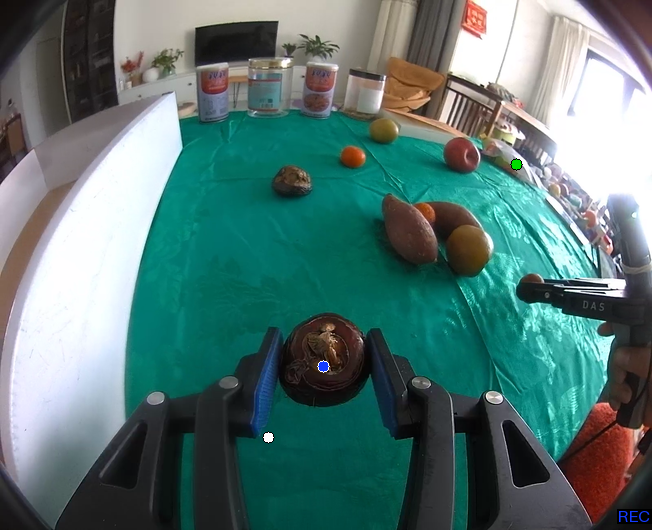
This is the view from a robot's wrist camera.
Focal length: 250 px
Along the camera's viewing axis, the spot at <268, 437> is twelve centimetres out.
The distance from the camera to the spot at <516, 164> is forty-six centimetres.
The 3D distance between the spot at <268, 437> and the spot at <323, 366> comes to seven centimetres.
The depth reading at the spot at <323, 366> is ten centimetres.
